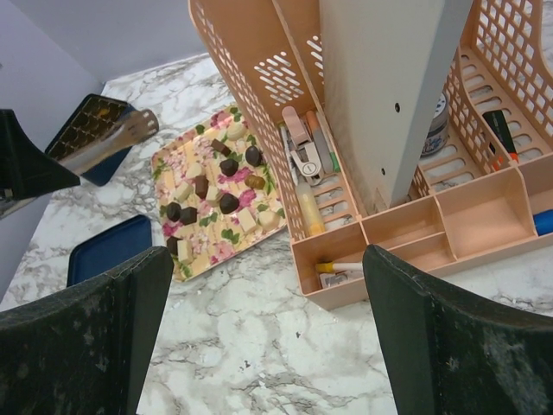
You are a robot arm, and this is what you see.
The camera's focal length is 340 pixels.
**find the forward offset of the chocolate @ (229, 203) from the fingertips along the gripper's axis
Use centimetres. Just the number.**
27.5

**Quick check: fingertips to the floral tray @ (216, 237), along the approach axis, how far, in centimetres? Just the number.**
23.5

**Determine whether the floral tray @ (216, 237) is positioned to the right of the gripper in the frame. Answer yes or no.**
No.

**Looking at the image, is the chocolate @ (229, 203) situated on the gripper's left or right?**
left

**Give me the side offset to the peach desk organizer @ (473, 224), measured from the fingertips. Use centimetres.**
right by 22.9

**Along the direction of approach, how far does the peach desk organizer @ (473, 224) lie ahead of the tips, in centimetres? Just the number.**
15.4

